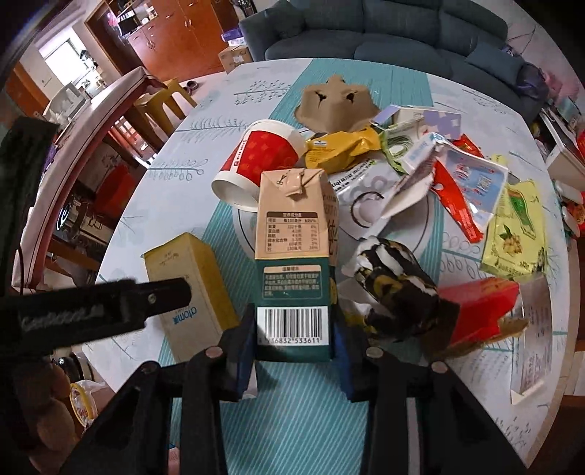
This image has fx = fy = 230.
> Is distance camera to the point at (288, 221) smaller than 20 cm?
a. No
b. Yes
b
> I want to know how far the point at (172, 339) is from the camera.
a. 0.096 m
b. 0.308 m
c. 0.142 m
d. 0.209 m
c
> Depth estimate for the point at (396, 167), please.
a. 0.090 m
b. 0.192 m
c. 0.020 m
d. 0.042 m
b
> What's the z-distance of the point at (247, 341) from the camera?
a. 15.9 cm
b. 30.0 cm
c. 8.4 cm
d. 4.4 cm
c
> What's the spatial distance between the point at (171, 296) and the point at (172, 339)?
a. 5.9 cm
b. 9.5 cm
a
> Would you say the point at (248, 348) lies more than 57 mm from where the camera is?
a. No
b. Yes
b
